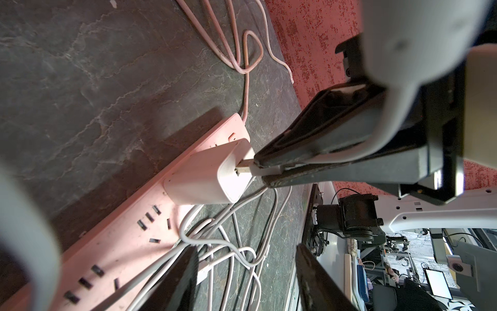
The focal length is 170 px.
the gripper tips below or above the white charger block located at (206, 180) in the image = below
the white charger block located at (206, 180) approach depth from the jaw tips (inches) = 1.0
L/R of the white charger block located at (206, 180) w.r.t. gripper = left
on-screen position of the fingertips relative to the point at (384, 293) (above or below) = above
